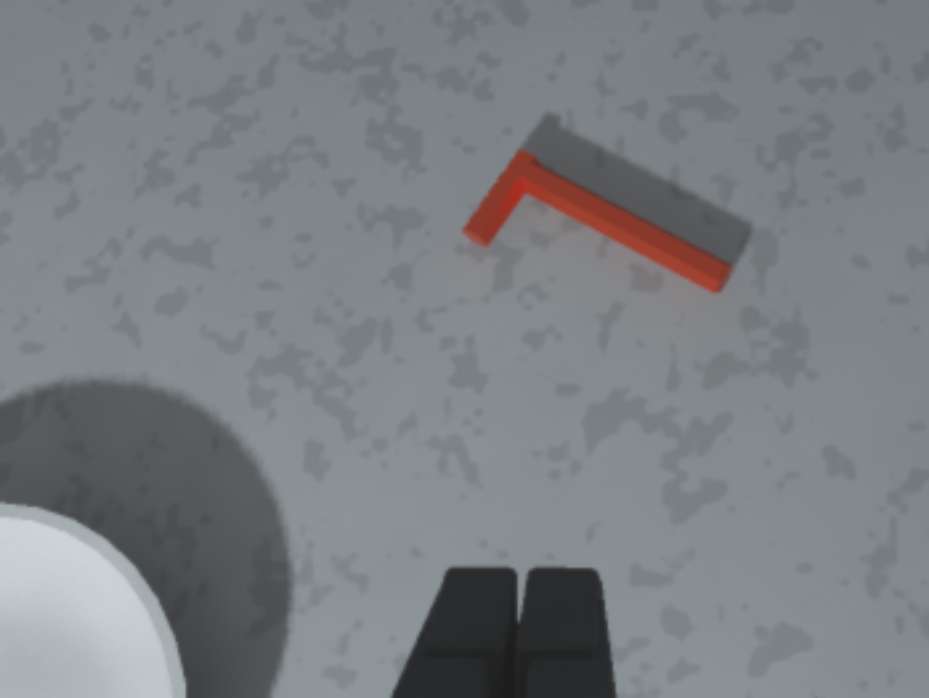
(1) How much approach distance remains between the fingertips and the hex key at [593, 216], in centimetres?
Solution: approx. 15.3 cm
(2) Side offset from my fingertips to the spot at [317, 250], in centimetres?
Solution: left 6.5 cm
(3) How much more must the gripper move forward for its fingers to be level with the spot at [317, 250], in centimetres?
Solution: approx. 16.4 cm
